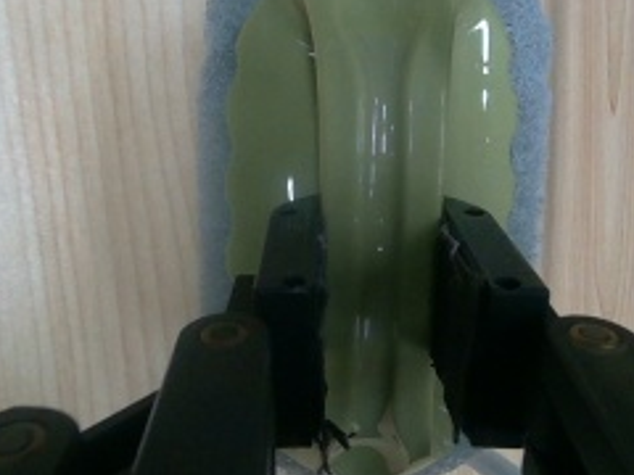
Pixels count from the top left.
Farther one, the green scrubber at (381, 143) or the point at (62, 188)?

the point at (62, 188)

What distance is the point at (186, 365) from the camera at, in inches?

2.6 in

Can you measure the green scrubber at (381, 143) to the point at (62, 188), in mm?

111 mm

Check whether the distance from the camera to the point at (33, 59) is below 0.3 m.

yes

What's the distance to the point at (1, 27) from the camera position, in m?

0.152 m

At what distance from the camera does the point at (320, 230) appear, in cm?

9.3 cm

